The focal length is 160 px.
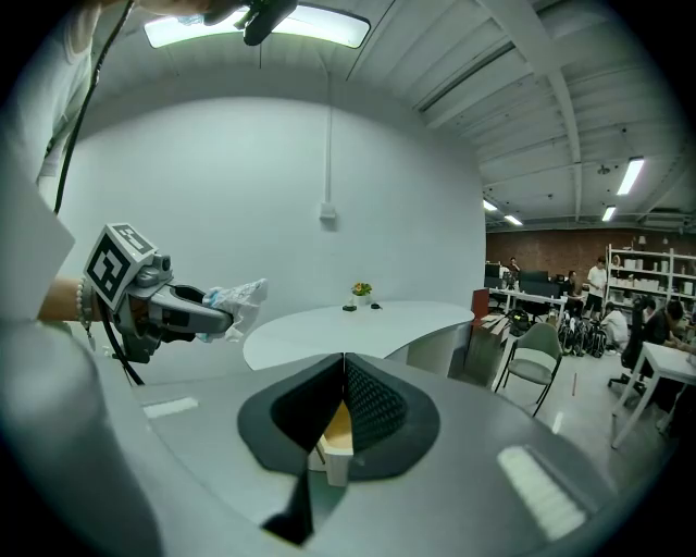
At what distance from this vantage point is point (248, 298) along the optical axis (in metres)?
0.185

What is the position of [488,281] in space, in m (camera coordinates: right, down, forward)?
(3.090, 0.165, 2.943)

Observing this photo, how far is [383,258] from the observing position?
3.652 ft

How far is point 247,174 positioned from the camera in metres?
0.771

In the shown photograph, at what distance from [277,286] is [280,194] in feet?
1.742

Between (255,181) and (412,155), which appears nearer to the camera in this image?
(255,181)

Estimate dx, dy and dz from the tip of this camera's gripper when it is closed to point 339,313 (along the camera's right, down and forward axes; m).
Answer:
(-0.034, 0.165, 0.769)

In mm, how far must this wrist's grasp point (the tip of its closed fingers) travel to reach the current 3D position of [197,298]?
230

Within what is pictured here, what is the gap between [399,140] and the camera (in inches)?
43.33

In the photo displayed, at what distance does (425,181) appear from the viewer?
121.3 centimetres

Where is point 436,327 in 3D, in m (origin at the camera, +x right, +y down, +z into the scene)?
(0.396, 0.242, 0.659)

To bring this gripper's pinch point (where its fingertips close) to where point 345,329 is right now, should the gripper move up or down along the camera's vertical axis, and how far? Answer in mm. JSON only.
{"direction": "down", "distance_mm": 185}

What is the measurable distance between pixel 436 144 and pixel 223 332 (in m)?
2.014

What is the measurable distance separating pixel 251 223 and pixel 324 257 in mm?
458

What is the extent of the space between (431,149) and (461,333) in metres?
1.938

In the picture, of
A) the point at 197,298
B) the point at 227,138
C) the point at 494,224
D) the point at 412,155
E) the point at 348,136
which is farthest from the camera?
the point at 494,224

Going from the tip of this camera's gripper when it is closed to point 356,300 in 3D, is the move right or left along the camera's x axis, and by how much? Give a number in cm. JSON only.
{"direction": "right", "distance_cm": 6.1}

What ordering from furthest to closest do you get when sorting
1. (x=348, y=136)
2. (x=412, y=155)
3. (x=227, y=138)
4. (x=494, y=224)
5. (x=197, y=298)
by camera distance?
(x=494, y=224) → (x=412, y=155) → (x=348, y=136) → (x=227, y=138) → (x=197, y=298)

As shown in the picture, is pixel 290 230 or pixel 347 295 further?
pixel 347 295

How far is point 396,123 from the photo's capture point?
1.081m

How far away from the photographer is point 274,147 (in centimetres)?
80.3

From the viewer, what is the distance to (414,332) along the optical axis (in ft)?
2.080

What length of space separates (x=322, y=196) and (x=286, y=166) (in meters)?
0.283

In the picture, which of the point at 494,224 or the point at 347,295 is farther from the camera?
the point at 494,224

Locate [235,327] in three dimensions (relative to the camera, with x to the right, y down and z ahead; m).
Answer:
(-0.140, 0.068, 0.177)

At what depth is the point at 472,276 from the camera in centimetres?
154.1

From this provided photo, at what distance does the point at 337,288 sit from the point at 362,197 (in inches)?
24.42
